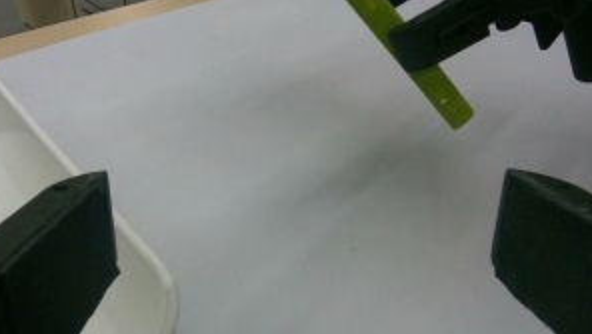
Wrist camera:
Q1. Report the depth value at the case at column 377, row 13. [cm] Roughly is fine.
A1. Around 20 cm

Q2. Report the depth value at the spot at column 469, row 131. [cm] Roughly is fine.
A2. Around 36 cm

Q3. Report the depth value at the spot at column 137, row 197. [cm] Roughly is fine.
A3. Around 26 cm

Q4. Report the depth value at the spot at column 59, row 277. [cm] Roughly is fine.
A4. Around 7 cm

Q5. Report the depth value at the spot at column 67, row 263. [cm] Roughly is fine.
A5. Around 7 cm

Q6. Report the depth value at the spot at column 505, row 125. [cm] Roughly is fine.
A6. Around 37 cm

